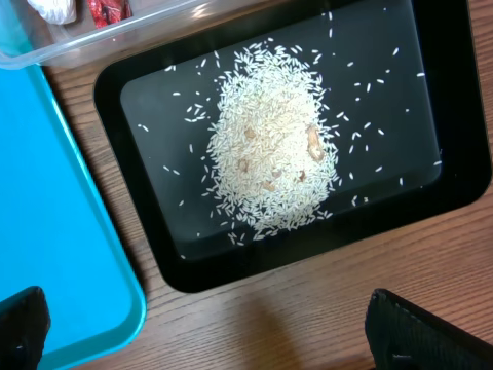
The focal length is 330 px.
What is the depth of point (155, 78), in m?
0.270
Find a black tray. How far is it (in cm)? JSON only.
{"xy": [424, 109], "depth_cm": 28.1}
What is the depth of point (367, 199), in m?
0.295
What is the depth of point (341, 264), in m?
0.306
